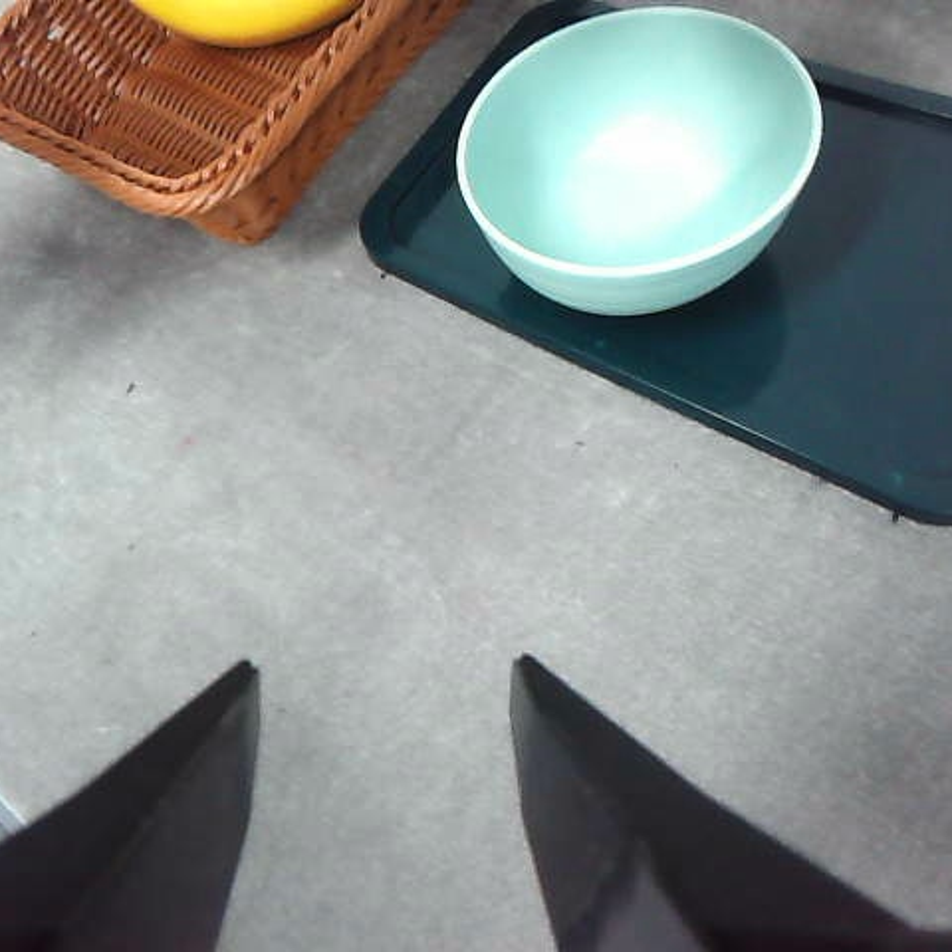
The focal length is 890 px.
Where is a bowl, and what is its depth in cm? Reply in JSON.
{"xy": [641, 161], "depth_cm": 35.8}
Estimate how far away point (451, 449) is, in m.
0.34
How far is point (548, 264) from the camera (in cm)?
29.3
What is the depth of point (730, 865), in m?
0.07
